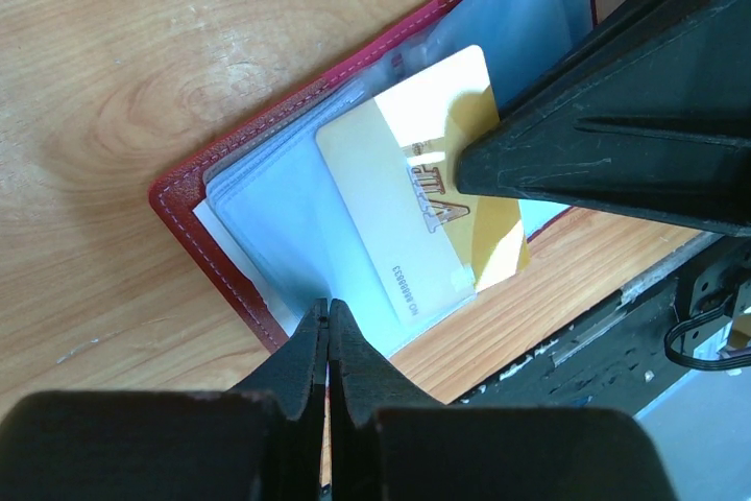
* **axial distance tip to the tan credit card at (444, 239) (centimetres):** 2.0
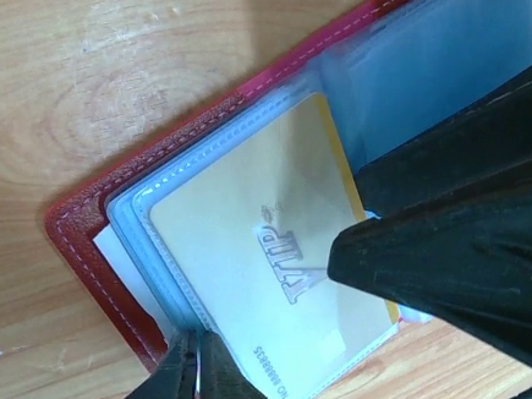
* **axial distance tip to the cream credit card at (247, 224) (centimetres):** 1.8
